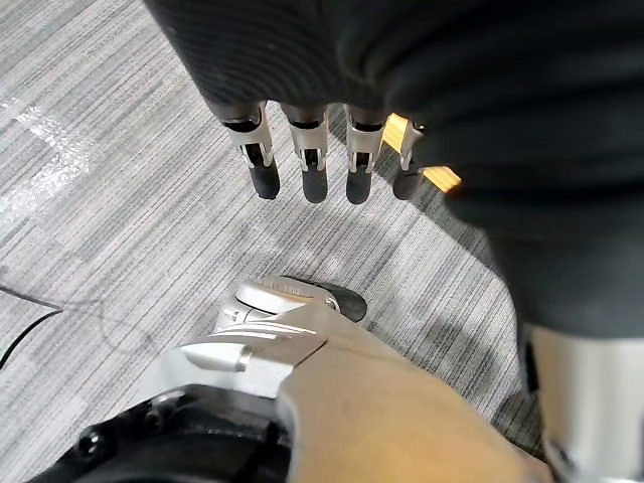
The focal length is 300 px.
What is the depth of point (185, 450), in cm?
7.6
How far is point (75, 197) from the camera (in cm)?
53.0
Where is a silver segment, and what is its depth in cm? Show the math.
Location: (260, 135)
Edges: (238, 149), (270, 133)
Size in the image = sqrt((270 - 238)^2 + (149 - 133)^2) = 36 px
Actual size ≈ 1.5 cm
Distance = focal length * actual size / size in the image = 300 * 1.5 / 36 = 12.5 cm
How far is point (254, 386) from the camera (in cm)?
12.6
